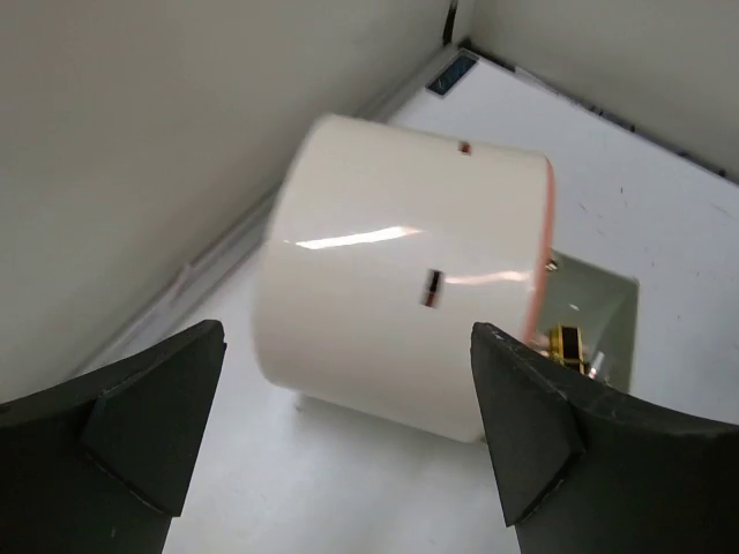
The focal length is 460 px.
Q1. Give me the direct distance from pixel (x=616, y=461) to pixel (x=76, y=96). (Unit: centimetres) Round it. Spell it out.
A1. Thirty-nine centimetres.

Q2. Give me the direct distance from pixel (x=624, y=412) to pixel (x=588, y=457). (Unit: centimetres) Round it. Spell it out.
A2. One centimetre.

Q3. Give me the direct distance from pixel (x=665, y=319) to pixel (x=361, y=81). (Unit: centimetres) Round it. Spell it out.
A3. Forty-nine centimetres.

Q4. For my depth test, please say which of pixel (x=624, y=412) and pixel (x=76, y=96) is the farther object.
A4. Pixel (x=76, y=96).

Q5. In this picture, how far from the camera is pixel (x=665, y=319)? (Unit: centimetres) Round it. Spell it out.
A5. Fifty-two centimetres.

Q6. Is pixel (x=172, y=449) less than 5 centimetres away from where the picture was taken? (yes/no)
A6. No.

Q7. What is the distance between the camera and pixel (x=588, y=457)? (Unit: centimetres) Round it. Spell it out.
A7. Seven centimetres.

